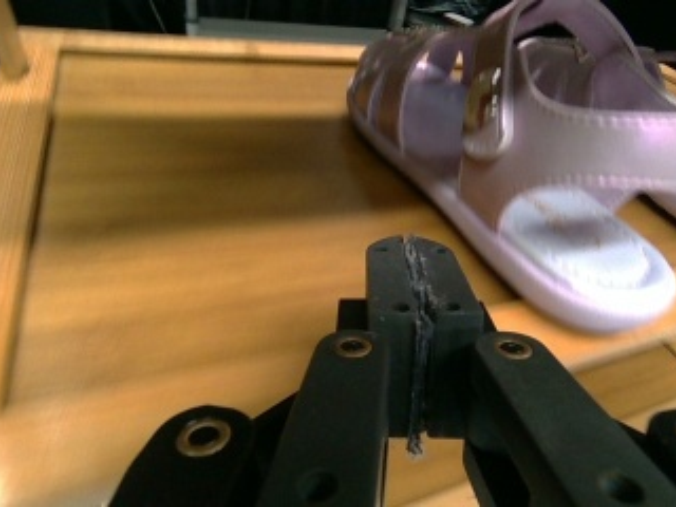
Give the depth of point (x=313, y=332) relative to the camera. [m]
0.121 m.
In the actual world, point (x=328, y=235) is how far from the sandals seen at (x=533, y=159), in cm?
6.8 cm.
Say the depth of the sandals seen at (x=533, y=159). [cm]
13.0 cm.
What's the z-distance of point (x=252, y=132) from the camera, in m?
0.193 m.
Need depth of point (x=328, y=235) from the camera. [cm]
15.2 cm.
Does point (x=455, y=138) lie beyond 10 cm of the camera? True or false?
True.
